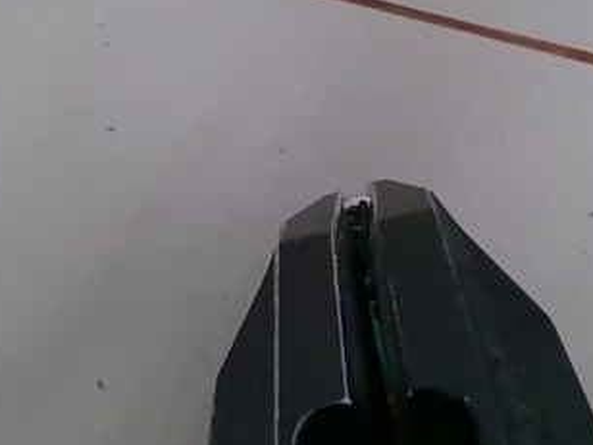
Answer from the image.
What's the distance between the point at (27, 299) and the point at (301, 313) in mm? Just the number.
62
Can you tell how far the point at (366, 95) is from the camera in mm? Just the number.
144
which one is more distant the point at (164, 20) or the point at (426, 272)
point at (164, 20)
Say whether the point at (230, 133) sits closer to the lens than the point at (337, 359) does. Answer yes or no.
no
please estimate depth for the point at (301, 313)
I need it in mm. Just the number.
74
